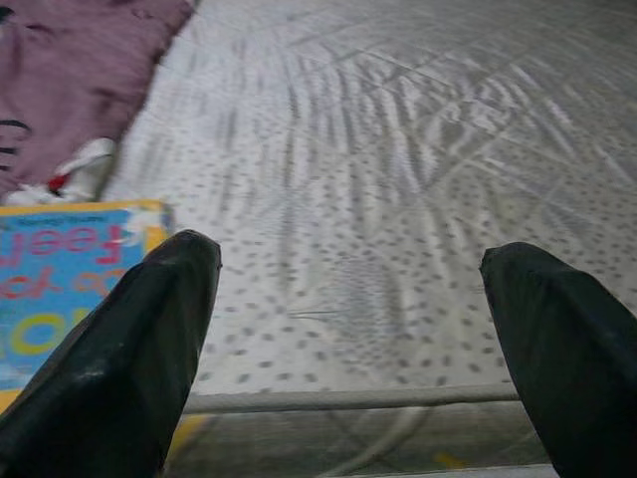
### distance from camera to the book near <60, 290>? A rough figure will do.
About 30 cm.

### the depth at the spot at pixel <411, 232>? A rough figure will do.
About 39 cm.

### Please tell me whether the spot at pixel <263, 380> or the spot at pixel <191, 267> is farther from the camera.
The spot at pixel <263, 380>.

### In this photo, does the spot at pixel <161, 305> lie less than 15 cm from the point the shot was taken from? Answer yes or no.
Yes.

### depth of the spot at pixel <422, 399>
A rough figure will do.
About 28 cm.

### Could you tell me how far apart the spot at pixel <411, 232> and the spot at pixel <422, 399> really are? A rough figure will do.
About 16 cm.

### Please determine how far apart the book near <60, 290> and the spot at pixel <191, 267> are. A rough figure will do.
About 28 cm.

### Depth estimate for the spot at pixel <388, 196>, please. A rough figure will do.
About 42 cm.

